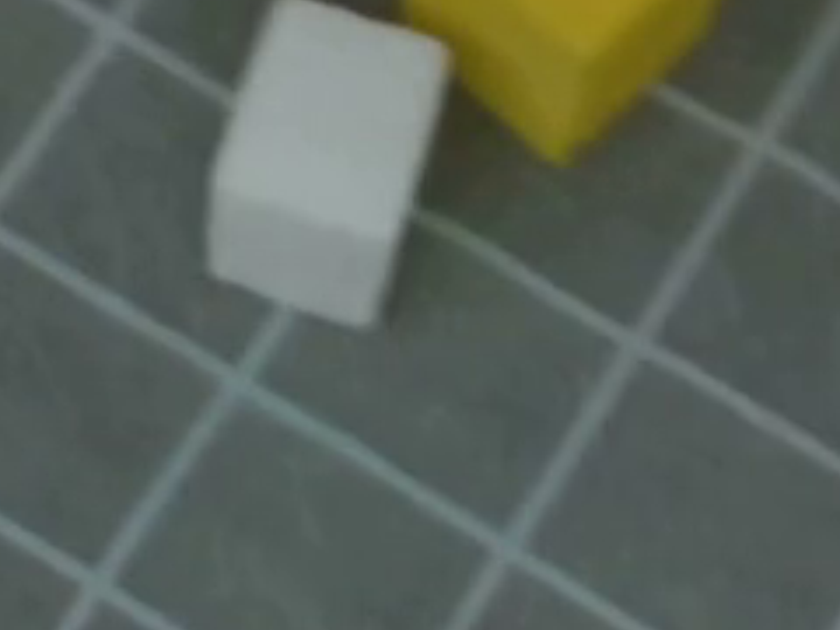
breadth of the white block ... 0.027 m
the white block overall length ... 0.044 m
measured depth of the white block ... 0.301 m
